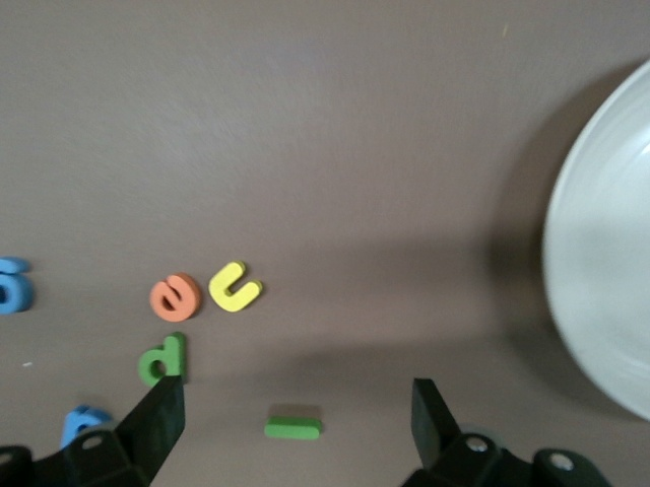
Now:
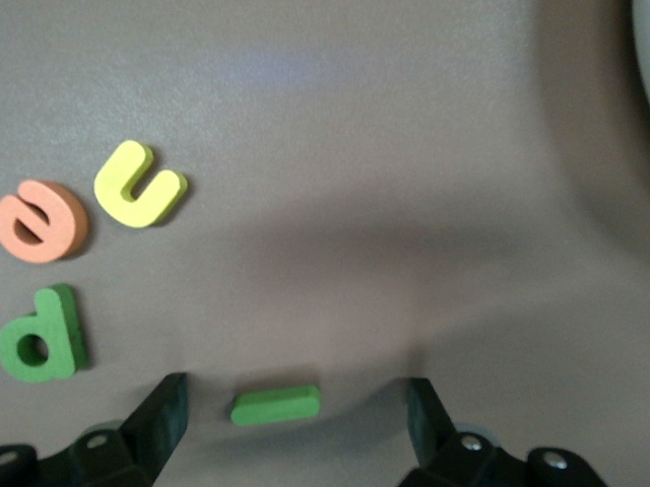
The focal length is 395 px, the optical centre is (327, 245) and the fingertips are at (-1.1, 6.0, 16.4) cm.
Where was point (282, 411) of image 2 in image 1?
[295, 432]
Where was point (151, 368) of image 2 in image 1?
[221, 390]
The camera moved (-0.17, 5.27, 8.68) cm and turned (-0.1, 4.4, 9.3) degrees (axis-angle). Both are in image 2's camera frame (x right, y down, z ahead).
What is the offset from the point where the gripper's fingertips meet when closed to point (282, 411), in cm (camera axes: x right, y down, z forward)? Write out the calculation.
Match in image 1: (295, 432)
Lens distortion: small
Corrected for the turn = (295, 432) rotated by (0.1, -4.4, -9.3) degrees = (295, 438)
Parallax in y = 438 − 411 = 27 px
Pixels from centre = 438 − 245 = 193 px
Depth = (focal length × move down − pixels from centre × move ahead) ÷ parallax = (395 × 5.27 − 193 × 8.68) ÷ 27 = (2081.65 − 1675.24) ÷ 27 = 406.41 ÷ 27 = 15.1 cm
Right of the camera = (x − centre x) × depth ÷ focal length = (282 − 327) × 15.1 ÷ 395 = -1.7 cm
Down from the camera = (y − centre y) × depth ÷ focal length = (411 − 245) × 15.1 ÷ 395 = 6.3 cm
Offset = (right, down, depth) − fingertips = (-1.7, 6.3, 15.1) − (-1.1, 6.0, 16.4) = (-0.6, 0.3, -1.3) cm
Is that point where the fingertips would close? yes
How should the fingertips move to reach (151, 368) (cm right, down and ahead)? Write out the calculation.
Match in image 1: (221, 390)
Lens distortion: small
Corrected for the turn = (221, 390) rotated by (0.1, -4.4, -9.3) degrees = (214, 410)
Parallax in x = 214 − 151 = 63 px
Pixels from centre = 214 − 327 = -113 px
Depth = (focal length × move right − pixels from centre × move ahead) ÷ parallax = (395 × (-0.17) − (-113) × 8.68) ÷ 63 = (-67.15 − (-980.84)) ÷ 63 = 913.69 ÷ 63 = 14.5 cm
Right of the camera = (x − centre x) × depth ÷ focal length = (151 − 327) × 14.5 ÷ 395 = -6.5 cm
Down from the camera = (y − centre y) × depth ÷ focal length = (368 − 245) × 14.5 ÷ 395 = 4.5 cm
Offset = (right, down, depth) − fingertips = (-6.5, 4.5, 14.5) − (-1.1, 6.0, 16.4) = (-5.4, -1.5, -1.9) cm
Is that point where the fingertips would close? no
